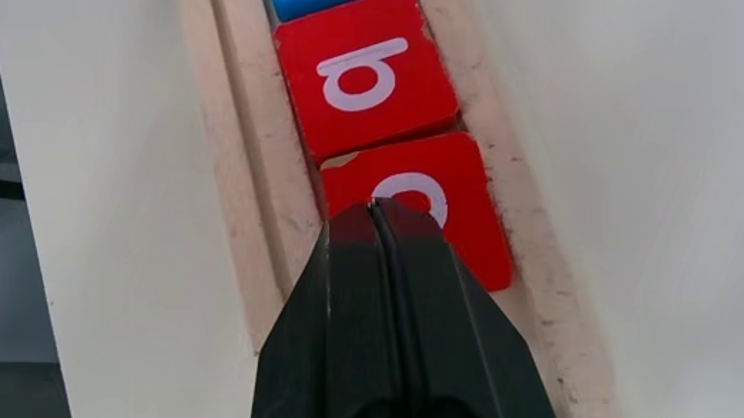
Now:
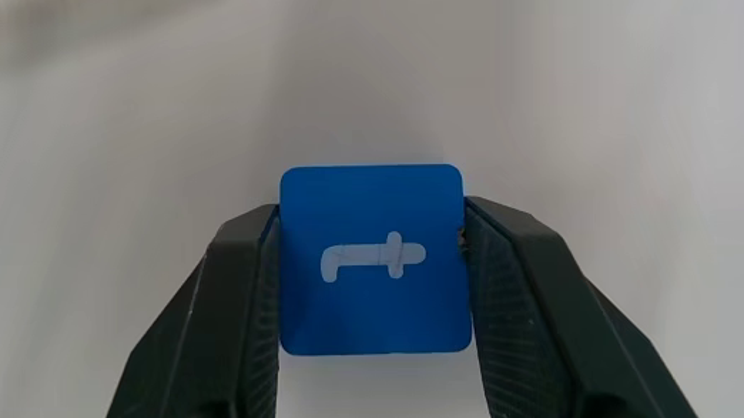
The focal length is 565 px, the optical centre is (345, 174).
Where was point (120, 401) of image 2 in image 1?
on the gripper
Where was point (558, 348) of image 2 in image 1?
on the gripper
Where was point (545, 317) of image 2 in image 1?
on the gripper
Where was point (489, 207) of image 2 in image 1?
on the gripper
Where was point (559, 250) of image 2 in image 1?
on the gripper
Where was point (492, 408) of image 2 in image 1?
on the gripper
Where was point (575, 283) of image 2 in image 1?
on the gripper
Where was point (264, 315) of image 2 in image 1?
on the gripper
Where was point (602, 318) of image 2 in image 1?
on the gripper
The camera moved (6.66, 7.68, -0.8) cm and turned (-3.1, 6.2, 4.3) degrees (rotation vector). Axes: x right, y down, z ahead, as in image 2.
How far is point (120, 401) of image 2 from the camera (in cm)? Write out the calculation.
Same point in image 1: it moves with the camera, so can't triangulate
Depth ~ 6.0 cm
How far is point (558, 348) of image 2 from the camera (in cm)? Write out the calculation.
Same point in image 1: it moves with the camera, so can't triangulate
Depth ~ 6.1 cm
